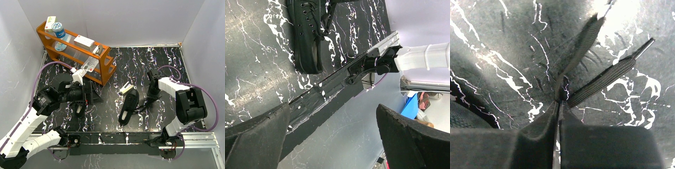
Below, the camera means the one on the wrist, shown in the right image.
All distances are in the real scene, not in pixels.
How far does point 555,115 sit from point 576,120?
0.7in
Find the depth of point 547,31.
4.2in
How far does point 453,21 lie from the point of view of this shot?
4.1in
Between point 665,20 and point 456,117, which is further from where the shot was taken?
point 456,117
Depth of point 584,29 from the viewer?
4.1in
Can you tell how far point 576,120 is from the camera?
3.6in
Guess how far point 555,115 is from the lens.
4.1in
